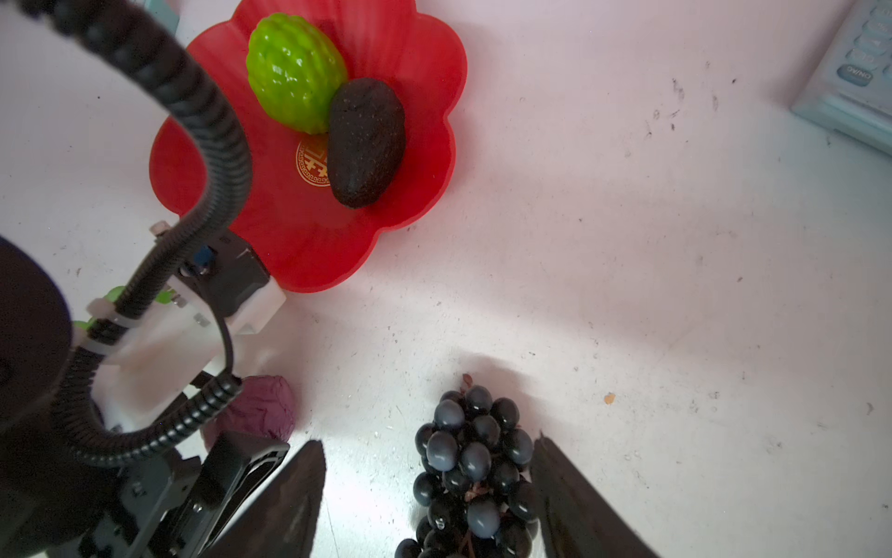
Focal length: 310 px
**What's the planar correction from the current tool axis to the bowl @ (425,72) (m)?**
Go 0.008 m left and 0.113 m up.

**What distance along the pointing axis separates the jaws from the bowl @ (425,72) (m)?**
0.225 m in the pointing direction.

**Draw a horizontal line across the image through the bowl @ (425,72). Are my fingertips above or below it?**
The fingertips appear below the bowl @ (425,72) in the image.

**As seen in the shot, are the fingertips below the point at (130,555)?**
No.

